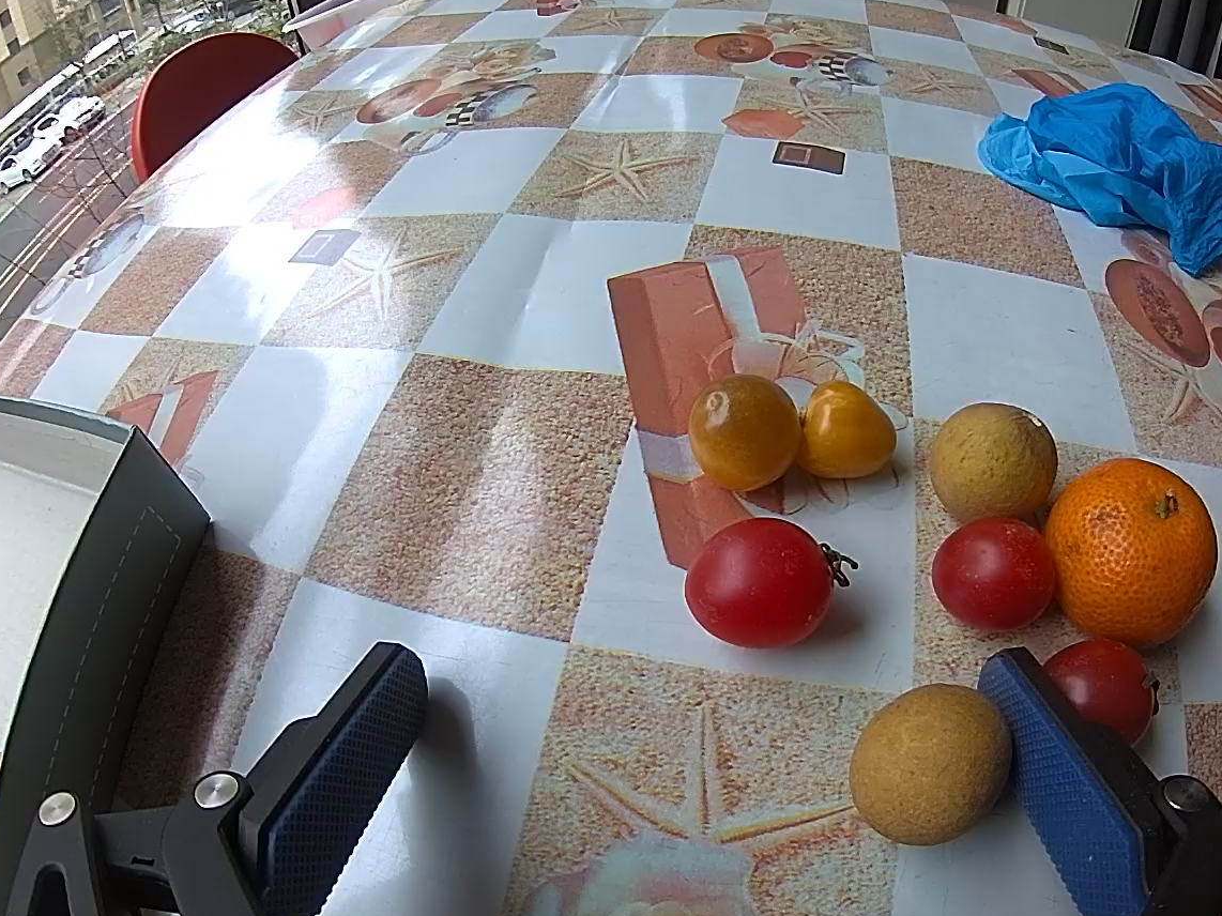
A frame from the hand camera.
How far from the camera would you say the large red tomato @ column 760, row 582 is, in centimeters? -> That's 10.6 centimeters.
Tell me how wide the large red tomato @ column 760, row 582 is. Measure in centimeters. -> Approximately 2.3 centimeters.
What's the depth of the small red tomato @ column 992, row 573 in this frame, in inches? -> Roughly 4.3 inches from the viewpoint.
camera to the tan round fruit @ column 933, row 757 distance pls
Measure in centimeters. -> Approximately 8.7 centimeters.
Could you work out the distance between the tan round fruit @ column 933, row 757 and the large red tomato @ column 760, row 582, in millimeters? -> Around 40 millimeters.
